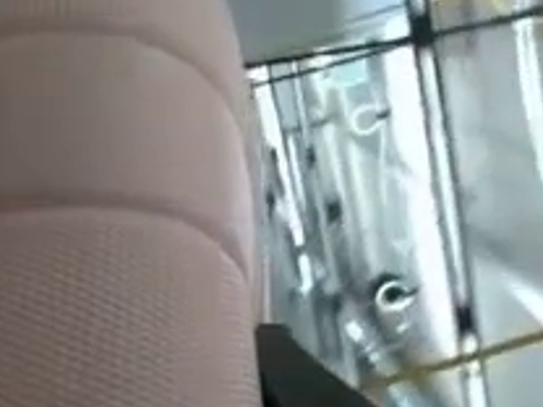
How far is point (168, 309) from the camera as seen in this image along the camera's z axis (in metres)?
0.08

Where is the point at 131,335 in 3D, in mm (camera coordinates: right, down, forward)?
(-13, 12, 77)

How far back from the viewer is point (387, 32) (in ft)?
12.86

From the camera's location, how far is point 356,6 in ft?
12.66

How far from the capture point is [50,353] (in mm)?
75

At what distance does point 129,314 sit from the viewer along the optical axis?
0.08 meters

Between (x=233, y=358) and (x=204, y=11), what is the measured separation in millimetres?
49

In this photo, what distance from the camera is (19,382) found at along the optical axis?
7.3 cm

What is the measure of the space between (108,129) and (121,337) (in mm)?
25

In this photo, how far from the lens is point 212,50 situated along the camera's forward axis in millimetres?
108

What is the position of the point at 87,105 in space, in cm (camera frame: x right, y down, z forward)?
(-2.1, -1.1, 9.1)

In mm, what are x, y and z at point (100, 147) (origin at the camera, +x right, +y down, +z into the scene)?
(-18, -6, 89)

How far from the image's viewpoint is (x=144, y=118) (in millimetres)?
93

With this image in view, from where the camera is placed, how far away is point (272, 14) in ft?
12.48

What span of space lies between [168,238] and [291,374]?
0.064 feet
